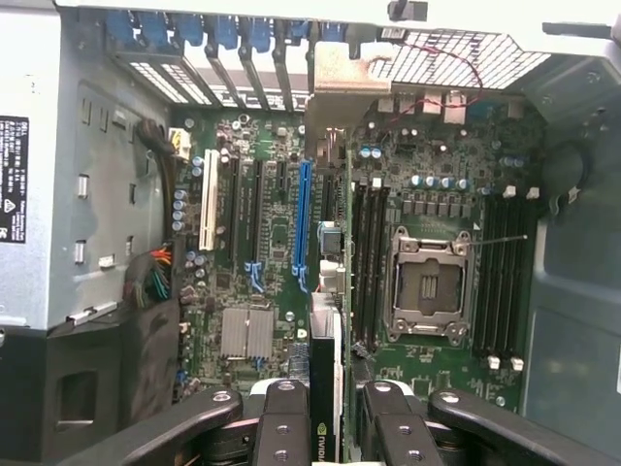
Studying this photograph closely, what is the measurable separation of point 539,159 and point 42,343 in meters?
0.386

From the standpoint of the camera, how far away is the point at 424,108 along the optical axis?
0.998 ft

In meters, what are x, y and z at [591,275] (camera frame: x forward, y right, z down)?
(0.269, 0.201, 0.027)

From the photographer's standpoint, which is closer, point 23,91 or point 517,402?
point 23,91

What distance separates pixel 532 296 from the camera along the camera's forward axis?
0.336m

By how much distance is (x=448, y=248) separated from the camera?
13.20 inches

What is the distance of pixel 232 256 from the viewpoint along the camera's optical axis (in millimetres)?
333

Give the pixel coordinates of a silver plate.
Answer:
(340, 74)

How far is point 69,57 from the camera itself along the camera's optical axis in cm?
19.9

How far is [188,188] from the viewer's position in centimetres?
33.7

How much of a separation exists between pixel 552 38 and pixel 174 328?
1.034 feet

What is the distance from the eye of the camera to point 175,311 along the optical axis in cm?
30.8

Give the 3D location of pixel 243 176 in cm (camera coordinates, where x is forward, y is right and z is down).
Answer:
(33.6, -5.9, -5.4)

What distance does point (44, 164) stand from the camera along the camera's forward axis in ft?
0.634

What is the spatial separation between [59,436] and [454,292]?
0.301 meters

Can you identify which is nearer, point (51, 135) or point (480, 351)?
point (51, 135)

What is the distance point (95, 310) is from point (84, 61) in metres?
0.146

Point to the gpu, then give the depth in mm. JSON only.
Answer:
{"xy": [326, 354], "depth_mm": 122}

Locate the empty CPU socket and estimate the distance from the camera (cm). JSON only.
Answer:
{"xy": [426, 281], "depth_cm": 33.7}

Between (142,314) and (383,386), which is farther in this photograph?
(142,314)
